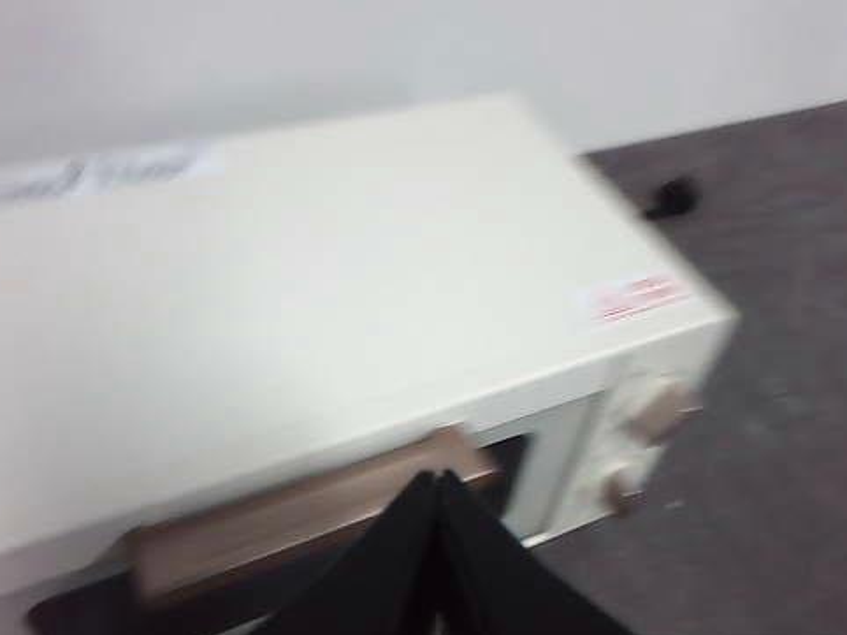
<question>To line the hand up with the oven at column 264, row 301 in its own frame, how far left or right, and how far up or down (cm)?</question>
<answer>Shift 7.6 cm to the left and 3.6 cm down.</answer>
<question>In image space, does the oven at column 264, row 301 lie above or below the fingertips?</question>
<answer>In the picture, the oven at column 264, row 301 is above the fingertips.</answer>
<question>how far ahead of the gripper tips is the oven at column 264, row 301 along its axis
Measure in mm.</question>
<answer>Approximately 224 mm.</answer>
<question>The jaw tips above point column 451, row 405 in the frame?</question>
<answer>No.</answer>
